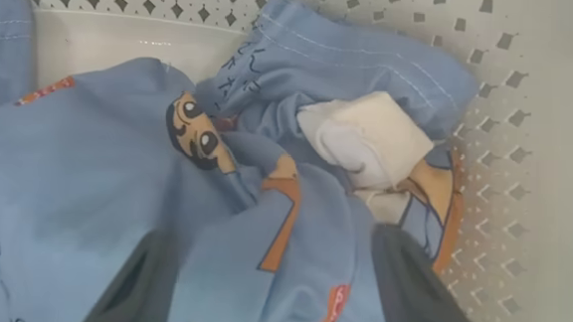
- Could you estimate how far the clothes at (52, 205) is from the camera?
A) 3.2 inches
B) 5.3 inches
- B
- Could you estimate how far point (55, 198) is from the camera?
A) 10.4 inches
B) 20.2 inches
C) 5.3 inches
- C
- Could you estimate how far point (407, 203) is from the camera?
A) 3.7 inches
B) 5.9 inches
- B
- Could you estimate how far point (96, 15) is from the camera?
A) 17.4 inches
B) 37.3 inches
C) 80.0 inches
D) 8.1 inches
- D
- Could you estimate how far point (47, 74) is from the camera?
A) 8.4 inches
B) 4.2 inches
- A
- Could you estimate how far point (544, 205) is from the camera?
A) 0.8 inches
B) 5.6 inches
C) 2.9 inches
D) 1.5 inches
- B
